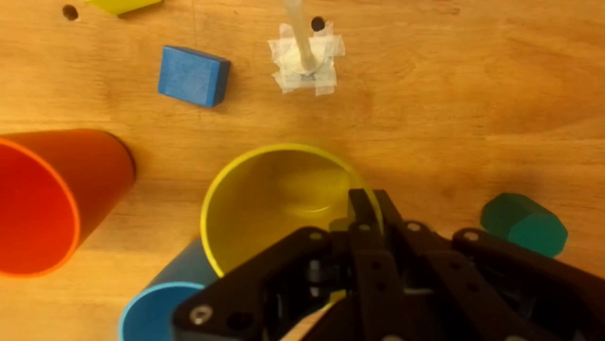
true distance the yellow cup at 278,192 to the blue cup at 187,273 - 3.0 inches.
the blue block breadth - 1.6 inches.
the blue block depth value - 8.2 inches.
